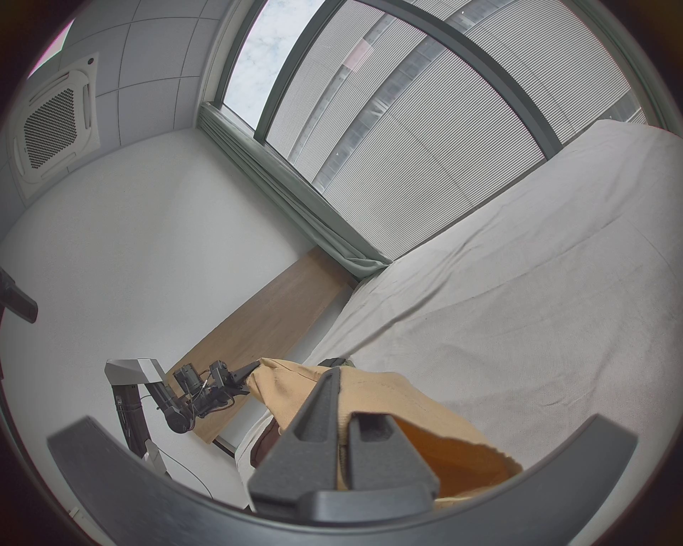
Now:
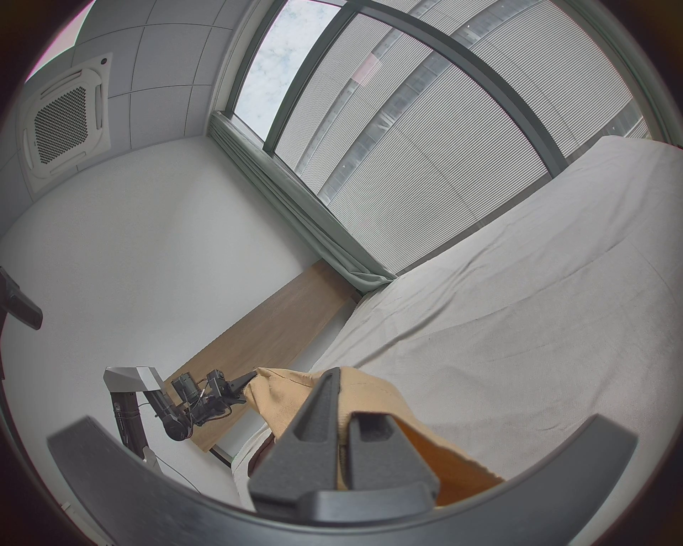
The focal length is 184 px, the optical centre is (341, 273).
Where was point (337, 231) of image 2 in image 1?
[331, 217]
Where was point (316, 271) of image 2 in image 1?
[312, 258]
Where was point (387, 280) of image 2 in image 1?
[383, 265]
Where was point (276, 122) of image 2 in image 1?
[266, 111]
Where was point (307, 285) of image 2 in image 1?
[303, 272]
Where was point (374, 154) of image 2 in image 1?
[366, 138]
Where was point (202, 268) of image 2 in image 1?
[197, 260]
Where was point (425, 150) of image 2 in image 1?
[419, 133]
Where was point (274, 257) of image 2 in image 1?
[269, 246]
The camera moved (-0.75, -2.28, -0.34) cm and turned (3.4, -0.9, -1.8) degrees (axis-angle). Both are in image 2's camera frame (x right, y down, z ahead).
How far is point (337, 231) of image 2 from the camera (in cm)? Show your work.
Match in image 1: (331, 217)
Lens distortion: small
Without the rotation = (331, 217) rotated by (-3.4, 0.9, 1.8) degrees = (336, 229)
Parallax in y = 229 - 231 = -2 px, too small to triangulate
Depth by eye ≈ 133.4 cm
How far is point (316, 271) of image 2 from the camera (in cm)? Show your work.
Match in image 1: (312, 258)
Lens distortion: small
Without the rotation = (312, 258) rotated by (-3.4, 0.9, 1.8) degrees = (315, 268)
Parallax in y = 268 - 271 = -3 px, too small to triangulate
Depth by eye ≈ 144.6 cm
